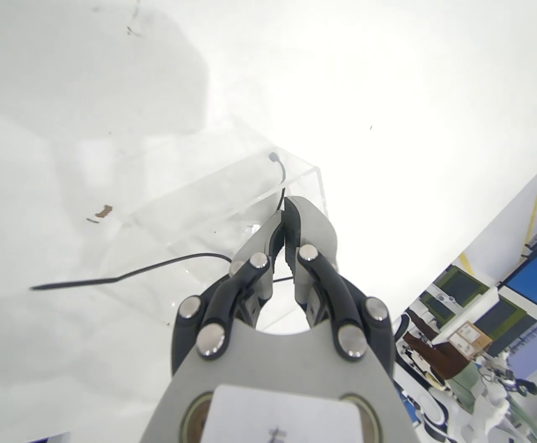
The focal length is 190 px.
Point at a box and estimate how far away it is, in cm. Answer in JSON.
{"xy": [470, 340], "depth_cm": 142.2}
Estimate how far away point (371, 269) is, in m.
0.248
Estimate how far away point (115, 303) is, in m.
0.117
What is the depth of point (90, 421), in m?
0.157
